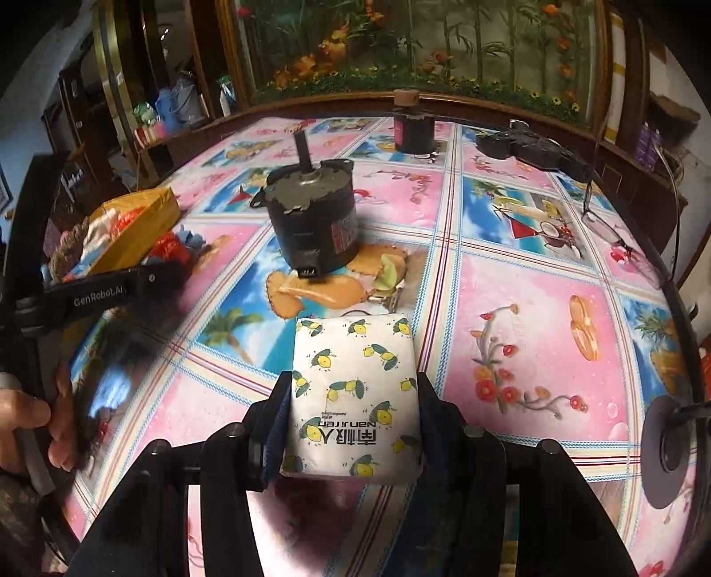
Prompt: Is the cork lid at (406, 97) more remote from the camera than the shaft at (303, 154)? (Y/N)
Response: Y

Prompt: Is the surface at (426, 280) more remote from the camera than the surface at (367, 374)? (Y/N)
Response: Y

Prompt: Is the surface at (473, 210) more remote from the camera than the surface at (120, 278)? (Y/N)
Response: Y

Prompt: Is the surface at (534, 284) more remote from the camera than the surface at (191, 501)? (Y/N)
Response: Y

Prompt: Say the depth of the surface at (463, 339). (Unit: meters) Just the number.
Response: 0.142

Prompt: What is the direct line distance between the shaft at (303, 154) and the surface at (473, 210)? (Unit: meters) Just the number.
Response: 0.159

Prompt: How far does the cork lid at (406, 97) sit from the surface at (426, 280)? (Unit: meters) Just the number.
Response: 0.272

